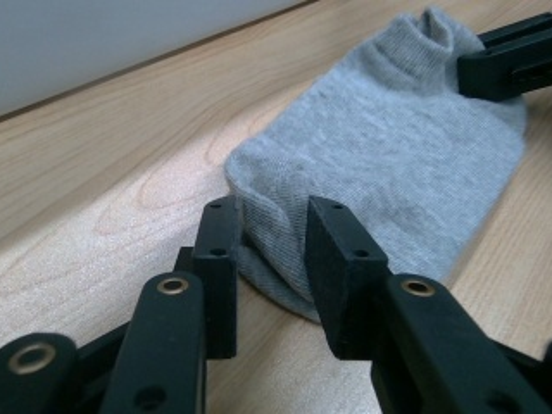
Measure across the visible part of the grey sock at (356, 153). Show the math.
True size ≈ 7.5 cm
Edge pixels: (305, 92), (451, 264)
Apparent size = √((451 − 305)² + (264 − 92)²) = 226 px
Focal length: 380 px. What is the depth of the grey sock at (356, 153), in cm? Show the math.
Distance = focal length × true size / apparent size = 380 × 7.5 / 226 = 12.6 cm
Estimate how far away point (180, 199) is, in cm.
12.3
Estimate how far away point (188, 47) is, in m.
0.17
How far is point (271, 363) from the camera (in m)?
0.10
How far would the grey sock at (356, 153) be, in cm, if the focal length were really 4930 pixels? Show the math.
Distance = focal length × true size / apparent size = 4930 × 7.5 / 226 = 163.6 cm
